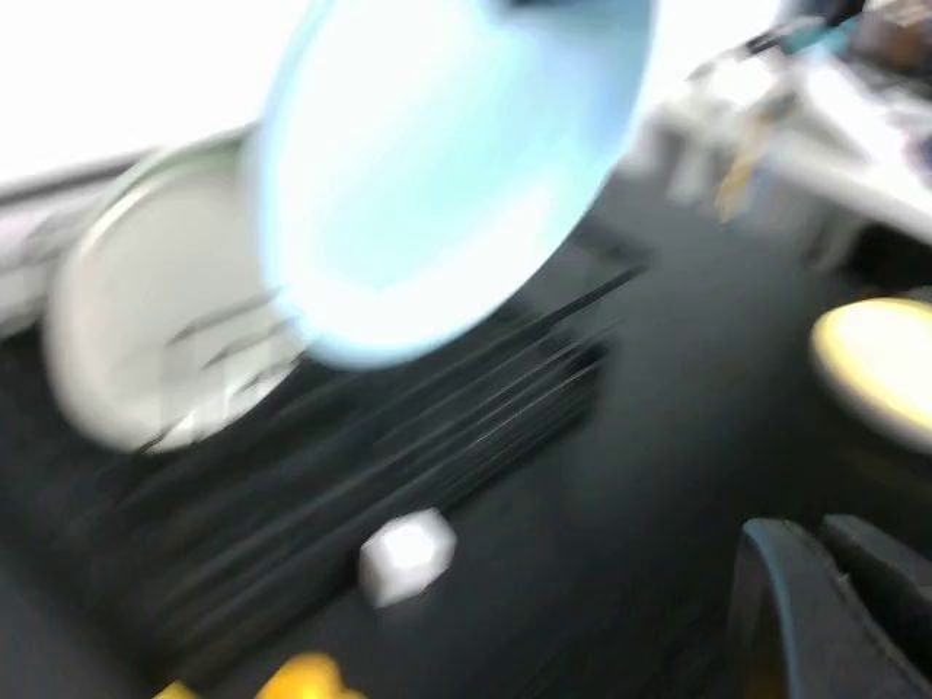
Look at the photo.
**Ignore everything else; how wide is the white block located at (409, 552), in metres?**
0.043 metres

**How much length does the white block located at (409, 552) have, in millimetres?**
67 millimetres

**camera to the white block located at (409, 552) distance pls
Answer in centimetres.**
51.3 centimetres

